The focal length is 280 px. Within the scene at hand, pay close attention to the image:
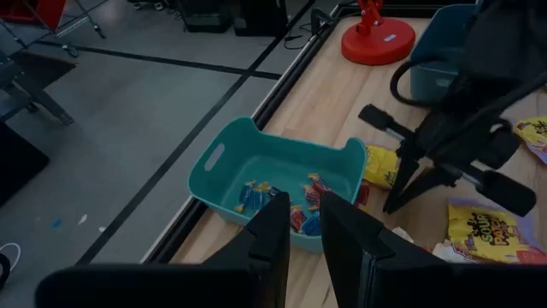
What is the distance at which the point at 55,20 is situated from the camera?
2.79 m

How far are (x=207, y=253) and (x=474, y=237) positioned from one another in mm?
315

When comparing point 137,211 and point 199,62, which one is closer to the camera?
point 137,211

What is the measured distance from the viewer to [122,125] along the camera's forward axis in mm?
2034

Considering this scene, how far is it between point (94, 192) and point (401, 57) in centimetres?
178.2

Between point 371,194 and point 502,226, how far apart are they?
0.463 feet

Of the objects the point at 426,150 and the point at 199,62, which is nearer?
the point at 426,150

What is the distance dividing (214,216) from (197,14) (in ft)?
9.19

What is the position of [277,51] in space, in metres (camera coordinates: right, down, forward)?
(0.016, -0.853, 2.253)

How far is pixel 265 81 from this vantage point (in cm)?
202.2

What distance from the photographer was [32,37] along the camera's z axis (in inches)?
136.43

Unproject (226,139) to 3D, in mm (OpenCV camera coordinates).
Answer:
(-70, -25, 403)

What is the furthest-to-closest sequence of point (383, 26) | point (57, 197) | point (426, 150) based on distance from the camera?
point (57, 197), point (383, 26), point (426, 150)

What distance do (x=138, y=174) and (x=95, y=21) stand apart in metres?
2.99

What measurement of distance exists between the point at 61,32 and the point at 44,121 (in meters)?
1.41

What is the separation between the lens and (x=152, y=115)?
2.03 meters

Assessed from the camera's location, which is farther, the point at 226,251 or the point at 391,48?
the point at 391,48

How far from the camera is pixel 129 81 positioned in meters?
2.43

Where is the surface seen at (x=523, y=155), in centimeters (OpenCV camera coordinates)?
(32.9, -0.2, 36.3)

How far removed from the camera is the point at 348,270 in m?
0.07

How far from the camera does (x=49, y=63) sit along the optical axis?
118.65 inches

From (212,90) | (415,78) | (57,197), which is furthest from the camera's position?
(212,90)

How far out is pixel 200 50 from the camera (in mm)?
2535
